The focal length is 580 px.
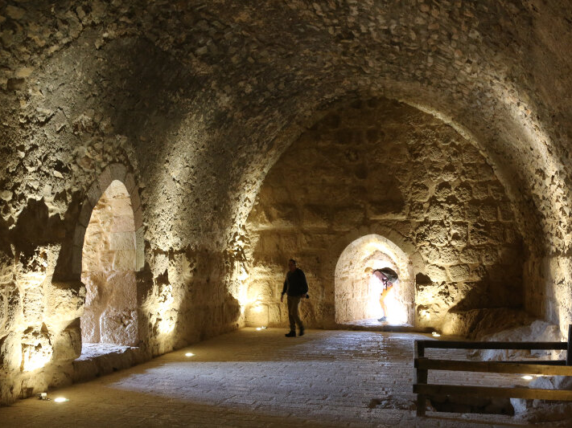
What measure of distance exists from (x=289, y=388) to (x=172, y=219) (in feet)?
9.08

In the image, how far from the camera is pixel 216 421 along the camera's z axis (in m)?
3.93

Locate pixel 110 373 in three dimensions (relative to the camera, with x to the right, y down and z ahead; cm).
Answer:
(-170, 155, 557)

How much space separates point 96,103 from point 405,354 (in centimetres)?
430

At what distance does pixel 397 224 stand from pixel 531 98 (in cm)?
390

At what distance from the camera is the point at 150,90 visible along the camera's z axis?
554 centimetres

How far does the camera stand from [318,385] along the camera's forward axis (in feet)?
16.5

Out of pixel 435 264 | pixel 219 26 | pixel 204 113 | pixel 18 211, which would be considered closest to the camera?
pixel 18 211

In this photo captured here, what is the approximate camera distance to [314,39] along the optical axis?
6.12 metres

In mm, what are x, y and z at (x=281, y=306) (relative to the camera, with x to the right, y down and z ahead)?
(-65, 1479, 9234)

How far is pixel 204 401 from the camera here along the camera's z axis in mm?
4464

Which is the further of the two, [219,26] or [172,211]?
[172,211]

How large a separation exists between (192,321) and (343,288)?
2934 mm

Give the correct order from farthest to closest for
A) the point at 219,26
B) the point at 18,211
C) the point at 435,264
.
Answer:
the point at 435,264, the point at 219,26, the point at 18,211

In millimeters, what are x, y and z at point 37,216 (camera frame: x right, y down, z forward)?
(-1991, 19, 4596)

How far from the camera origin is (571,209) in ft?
18.5

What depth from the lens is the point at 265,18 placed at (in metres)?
5.39

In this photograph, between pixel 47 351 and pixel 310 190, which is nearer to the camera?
pixel 47 351

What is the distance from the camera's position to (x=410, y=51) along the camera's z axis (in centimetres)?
624

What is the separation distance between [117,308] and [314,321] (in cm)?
376

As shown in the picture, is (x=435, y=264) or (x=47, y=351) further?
(x=435, y=264)

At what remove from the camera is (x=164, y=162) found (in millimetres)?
6442

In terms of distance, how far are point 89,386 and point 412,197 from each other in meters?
5.57
